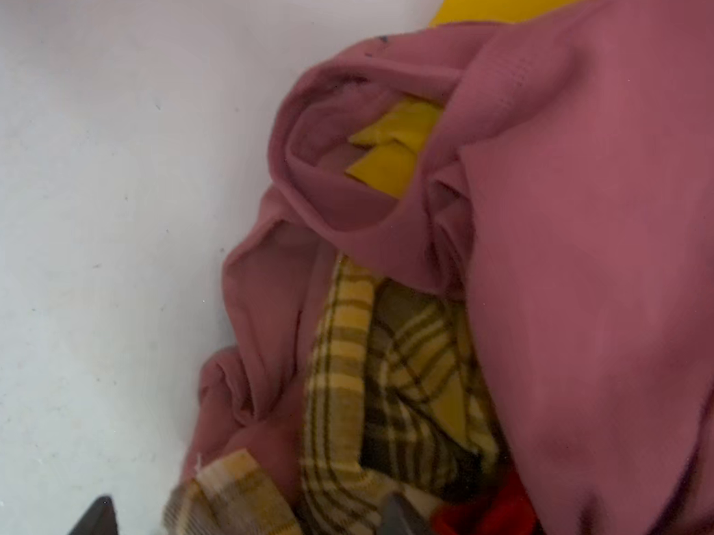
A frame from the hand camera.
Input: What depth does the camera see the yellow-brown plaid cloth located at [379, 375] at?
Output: 17.6 centimetres.
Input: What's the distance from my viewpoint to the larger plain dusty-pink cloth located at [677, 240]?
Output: 15.5 centimetres.
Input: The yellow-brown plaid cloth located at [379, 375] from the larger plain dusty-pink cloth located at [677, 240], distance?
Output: 9.4 centimetres.
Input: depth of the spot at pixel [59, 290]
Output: 16.8 centimetres.
